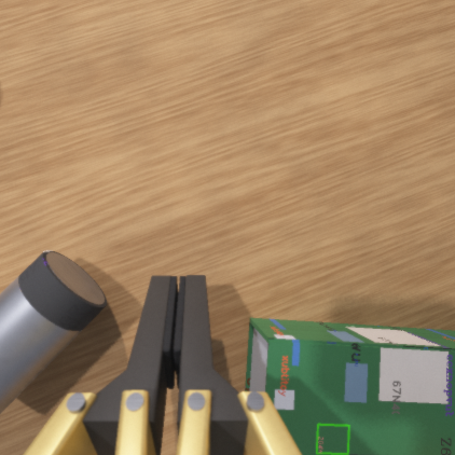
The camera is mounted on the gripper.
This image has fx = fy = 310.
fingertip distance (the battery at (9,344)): 2.5 in.
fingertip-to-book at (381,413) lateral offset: 3.0 in right.
